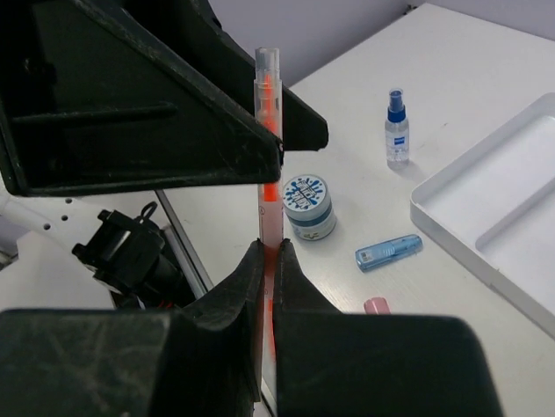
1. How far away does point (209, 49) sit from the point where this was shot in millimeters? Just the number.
159
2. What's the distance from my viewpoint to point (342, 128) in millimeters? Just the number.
593
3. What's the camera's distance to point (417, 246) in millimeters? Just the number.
428
